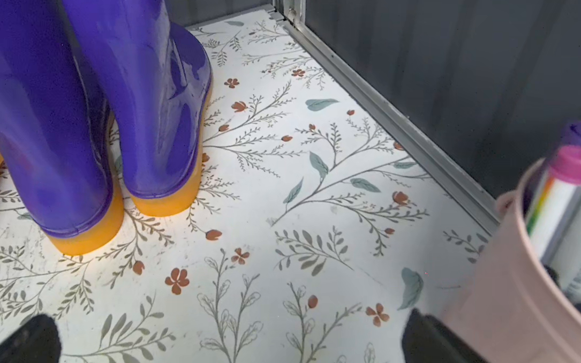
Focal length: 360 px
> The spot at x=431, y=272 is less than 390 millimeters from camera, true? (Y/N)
Y
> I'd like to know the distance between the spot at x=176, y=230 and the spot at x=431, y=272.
It comes to 180 millimeters.
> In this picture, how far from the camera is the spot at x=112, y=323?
That's 231 millimeters.
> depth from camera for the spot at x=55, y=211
About 218 millimeters.
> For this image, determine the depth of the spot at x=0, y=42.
That's 135 millimeters.
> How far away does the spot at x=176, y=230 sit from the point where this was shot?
It's about 275 millimeters away.
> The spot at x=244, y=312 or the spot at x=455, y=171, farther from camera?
the spot at x=455, y=171
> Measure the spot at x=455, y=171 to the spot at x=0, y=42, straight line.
About 368 millimeters, straight-line.
